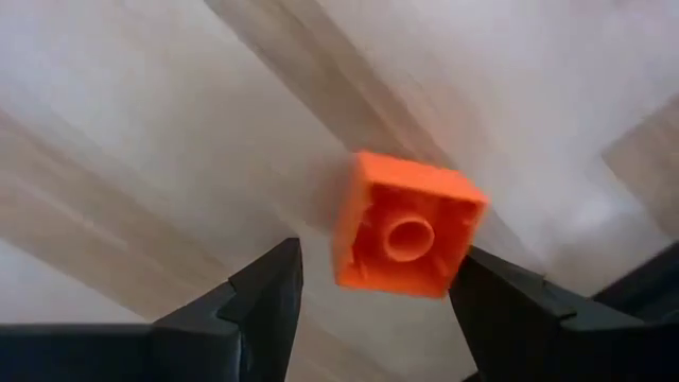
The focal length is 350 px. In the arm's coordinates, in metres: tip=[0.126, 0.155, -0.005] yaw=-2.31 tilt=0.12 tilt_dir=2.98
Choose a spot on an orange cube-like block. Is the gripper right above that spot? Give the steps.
Orange cube-like block: pixel (408, 222)
Going straight down, the gripper lands at: (378, 251)
Offset right in the image ≈ 0.005 m
Offset up in the image ≈ 0.022 m
Image right, in the arm's axes = (cos(yaw), sin(yaw)) = (cos(-2.31), sin(-2.31)) = (-0.674, -0.739)
Image up, in the arm's axes = (-sin(yaw), cos(yaw)) = (0.739, -0.674)
Move = offset right × image right + offset up × image up = 0.005 × (-0.674, -0.739) + 0.022 × (0.739, -0.674) = (0.013, -0.019) m
New position = tip + move = (0.126, 0.155) + (0.013, -0.019) = (0.139, 0.136) m
Distance to move = √(0.013² + (-0.019)²) = 0.023 m
Lined up (within 0.02 m)? 0.023 ≥ 0.02, so no
